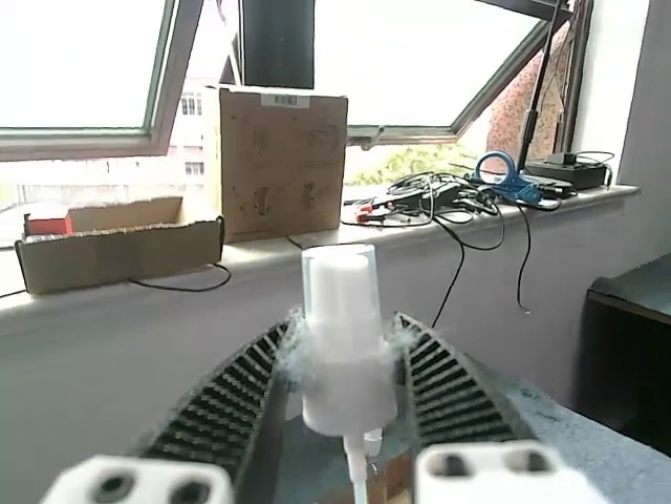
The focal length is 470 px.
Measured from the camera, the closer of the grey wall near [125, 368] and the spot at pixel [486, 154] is the grey wall near [125, 368].
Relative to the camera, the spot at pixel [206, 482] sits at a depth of 74 millimetres.
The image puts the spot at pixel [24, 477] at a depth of 492 millimetres.
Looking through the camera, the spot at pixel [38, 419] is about 487 millimetres away.
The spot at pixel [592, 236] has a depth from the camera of 1188 millimetres.
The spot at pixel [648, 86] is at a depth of 1162 millimetres.
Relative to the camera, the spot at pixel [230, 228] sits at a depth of 600 millimetres.
